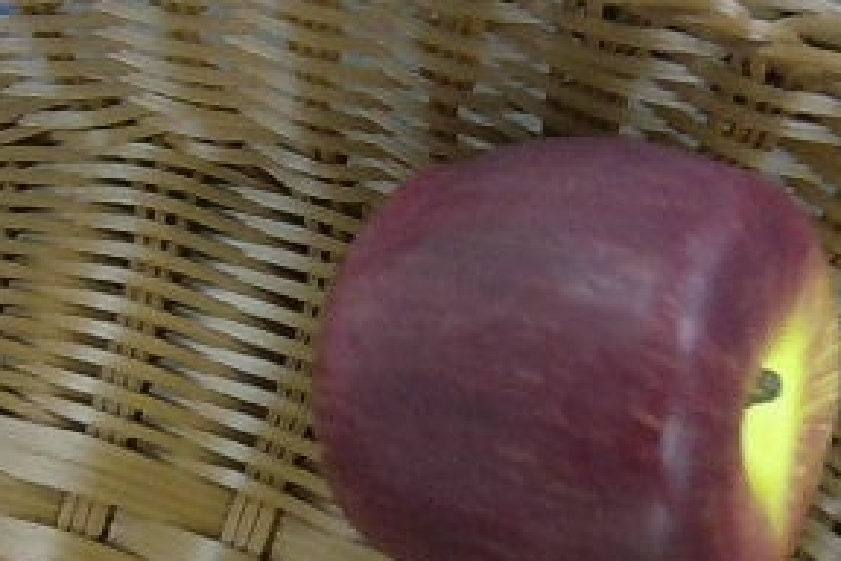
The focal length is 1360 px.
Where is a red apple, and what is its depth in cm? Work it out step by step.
Pixel: (576, 363)
Edges: (329, 303), (824, 452)
Apparent span = √((824 − 329)² + (452 − 303)²) = 517 px
True span ≈ 7.8 cm
Distance from the camera = focal length × true span ÷ apparent span = 1360 × 7.8 ÷ 517 = 20.5 cm
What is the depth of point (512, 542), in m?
0.20
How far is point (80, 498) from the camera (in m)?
0.26
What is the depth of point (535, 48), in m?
0.23
